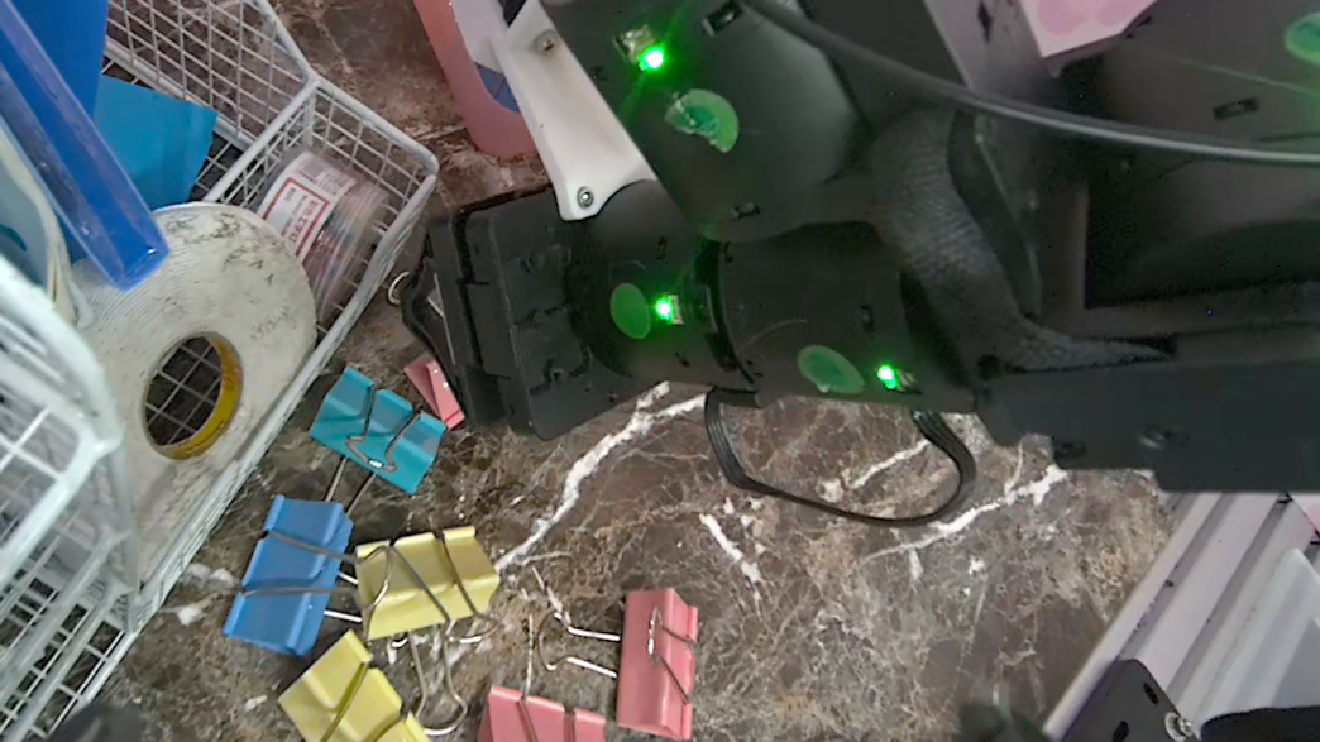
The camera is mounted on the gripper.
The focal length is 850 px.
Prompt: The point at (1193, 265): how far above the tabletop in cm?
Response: 28.5 centimetres

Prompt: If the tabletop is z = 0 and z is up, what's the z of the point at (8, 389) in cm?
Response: 20.5 centimetres

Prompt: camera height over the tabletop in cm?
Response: 36.0 centimetres

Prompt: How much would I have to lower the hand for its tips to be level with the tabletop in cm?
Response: 25.9 centimetres

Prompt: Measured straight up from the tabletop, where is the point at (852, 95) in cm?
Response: 27.7 centimetres

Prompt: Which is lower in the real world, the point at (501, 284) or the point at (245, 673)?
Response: The point at (245, 673)

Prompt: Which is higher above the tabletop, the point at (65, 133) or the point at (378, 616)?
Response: The point at (65, 133)

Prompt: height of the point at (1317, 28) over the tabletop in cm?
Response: 30.6 centimetres

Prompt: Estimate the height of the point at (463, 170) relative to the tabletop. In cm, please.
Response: 0.0 centimetres

